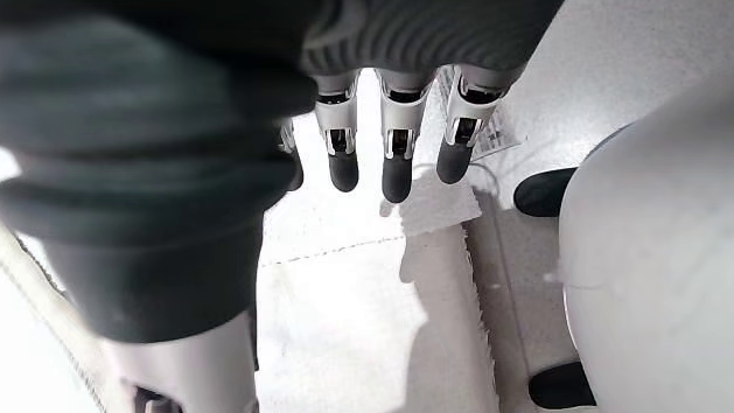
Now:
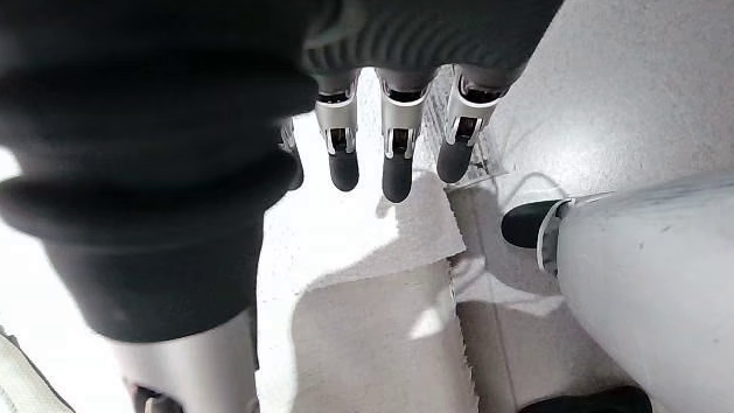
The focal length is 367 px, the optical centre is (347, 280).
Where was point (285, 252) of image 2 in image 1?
[313, 214]
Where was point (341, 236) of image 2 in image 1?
[364, 199]
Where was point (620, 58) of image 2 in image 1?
[629, 30]
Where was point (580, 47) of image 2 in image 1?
[591, 19]
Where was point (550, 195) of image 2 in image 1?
[562, 164]
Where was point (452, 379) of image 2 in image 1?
[469, 337]
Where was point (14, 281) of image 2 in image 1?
hidden
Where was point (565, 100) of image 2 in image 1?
[576, 72]
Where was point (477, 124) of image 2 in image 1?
on the gripper
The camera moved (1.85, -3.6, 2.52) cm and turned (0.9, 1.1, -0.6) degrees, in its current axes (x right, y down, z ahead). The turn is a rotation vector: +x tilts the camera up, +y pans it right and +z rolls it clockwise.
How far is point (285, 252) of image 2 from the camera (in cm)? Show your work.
Match in image 1: (313, 214)
Lens distortion: small
Without the rotation = (313, 214) rotated by (-0.9, -1.1, 0.6) degrees = (307, 219)
Disparity in y = 219 - 252 = -33 px
Pixels from centre = 219 - 280 = -61 px
Depth = (focal length * move down - pixels from centre * move ahead) / disparity = (367 * (-3.6) - (-61) * 2.52) / (-33) = (-1321.2 - (-153.72)) / (-33) = -1167.48 / (-33) = 35.4 cm
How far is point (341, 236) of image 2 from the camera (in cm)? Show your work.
Match in image 1: (364, 199)
Lens distortion: small
Without the rotation = (364, 199) rotated by (-0.9, -1.1, 0.6) degrees = (358, 205)
Disparity in y = 205 - 236 = -31 px
Pixels from centre = 205 - 280 = -75 px
Depth = (focal length * move down - pixels from centre * move ahead) / disparity = (367 * (-3.6) - (-75) * 2.52) / (-31) = (-1321.2 - (-189)) / (-31) = -1132.2 / (-31) = 36.5 cm
